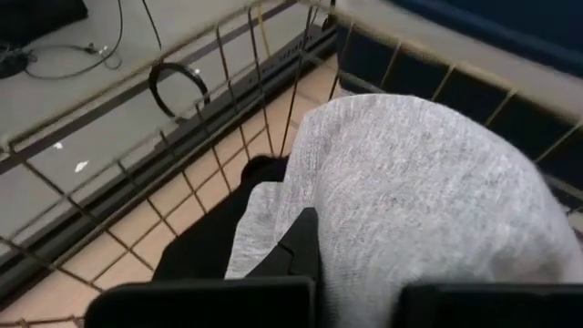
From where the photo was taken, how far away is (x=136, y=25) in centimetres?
178.1

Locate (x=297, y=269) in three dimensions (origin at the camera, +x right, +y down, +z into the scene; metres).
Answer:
(0.001, 0.022, 0.063)

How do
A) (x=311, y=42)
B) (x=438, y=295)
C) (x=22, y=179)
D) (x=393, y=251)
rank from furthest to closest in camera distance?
(x=22, y=179) > (x=311, y=42) > (x=393, y=251) > (x=438, y=295)

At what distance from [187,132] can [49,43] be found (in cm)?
202.2

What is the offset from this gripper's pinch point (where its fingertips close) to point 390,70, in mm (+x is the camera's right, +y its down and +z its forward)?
(51, -81, 78)

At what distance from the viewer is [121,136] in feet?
4.274

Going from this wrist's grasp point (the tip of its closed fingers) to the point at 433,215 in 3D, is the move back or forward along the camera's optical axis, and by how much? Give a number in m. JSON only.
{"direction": "back", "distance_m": 0.038}

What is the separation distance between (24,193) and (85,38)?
1025 millimetres

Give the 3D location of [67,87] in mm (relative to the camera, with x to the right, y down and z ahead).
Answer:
(-1133, -401, 1462)

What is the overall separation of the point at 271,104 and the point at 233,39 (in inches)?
64.23

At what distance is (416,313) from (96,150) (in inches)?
58.71

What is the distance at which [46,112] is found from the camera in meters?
1.364

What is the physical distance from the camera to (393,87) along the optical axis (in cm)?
20.3

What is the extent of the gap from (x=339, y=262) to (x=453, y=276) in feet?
0.081

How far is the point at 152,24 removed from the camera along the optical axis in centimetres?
176.0

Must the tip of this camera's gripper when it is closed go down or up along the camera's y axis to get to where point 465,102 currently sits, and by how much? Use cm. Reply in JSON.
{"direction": "up", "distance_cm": 5.8}

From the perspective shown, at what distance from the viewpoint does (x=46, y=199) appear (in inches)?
44.01

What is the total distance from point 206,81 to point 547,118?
5.051 ft

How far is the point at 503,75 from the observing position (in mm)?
157

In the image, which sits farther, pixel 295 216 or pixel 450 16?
pixel 450 16

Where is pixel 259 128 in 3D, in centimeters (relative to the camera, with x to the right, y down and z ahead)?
(-3.2, -3.6, 27.1)

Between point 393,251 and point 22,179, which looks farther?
point 22,179

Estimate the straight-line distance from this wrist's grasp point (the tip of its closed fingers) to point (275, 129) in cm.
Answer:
17.4

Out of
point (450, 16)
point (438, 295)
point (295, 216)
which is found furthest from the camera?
point (450, 16)

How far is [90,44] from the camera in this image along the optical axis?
5.452 ft

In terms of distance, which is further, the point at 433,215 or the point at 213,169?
the point at 213,169

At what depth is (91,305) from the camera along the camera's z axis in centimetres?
3.7
